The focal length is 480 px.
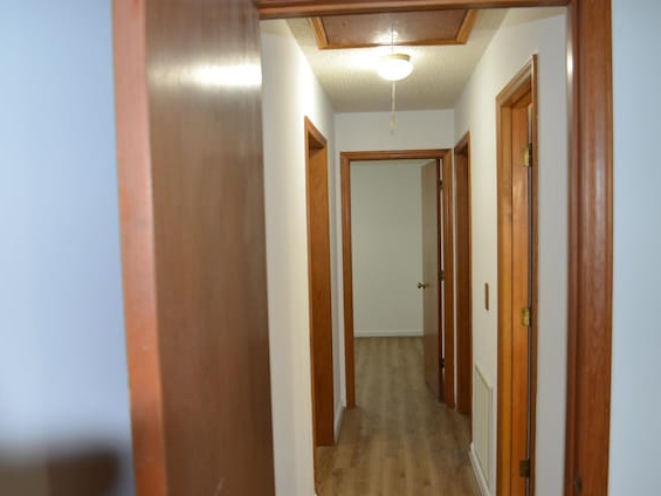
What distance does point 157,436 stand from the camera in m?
0.56

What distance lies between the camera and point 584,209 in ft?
3.55

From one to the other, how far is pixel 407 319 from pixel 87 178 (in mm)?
5968

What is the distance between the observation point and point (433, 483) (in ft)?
9.57

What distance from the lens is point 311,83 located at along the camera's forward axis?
9.29 feet

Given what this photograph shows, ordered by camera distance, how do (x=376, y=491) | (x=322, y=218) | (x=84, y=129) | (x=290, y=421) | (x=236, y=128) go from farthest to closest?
(x=322, y=218), (x=376, y=491), (x=290, y=421), (x=236, y=128), (x=84, y=129)

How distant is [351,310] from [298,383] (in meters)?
1.95

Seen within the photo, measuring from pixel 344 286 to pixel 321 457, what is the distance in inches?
54.5

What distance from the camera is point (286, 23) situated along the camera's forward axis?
204 cm

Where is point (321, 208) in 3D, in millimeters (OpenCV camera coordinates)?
(-66, -277, 3389)

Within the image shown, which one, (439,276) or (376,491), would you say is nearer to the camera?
(376,491)

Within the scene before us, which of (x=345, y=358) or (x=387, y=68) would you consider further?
(x=345, y=358)

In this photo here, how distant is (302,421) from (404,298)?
4.27 metres

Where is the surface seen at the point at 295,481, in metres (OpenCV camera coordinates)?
(-0.15, 1.01, 2.08)

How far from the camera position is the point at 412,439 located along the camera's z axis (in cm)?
350

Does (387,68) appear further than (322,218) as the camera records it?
No

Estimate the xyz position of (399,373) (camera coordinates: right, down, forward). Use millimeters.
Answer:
(717, 1307, 4986)

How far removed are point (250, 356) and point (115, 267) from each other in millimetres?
348

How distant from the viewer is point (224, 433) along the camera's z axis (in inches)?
30.5

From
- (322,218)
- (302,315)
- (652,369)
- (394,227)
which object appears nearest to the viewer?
(652,369)

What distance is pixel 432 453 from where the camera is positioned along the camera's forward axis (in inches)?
130

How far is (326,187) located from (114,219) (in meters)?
2.72

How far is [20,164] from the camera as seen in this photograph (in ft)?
2.36
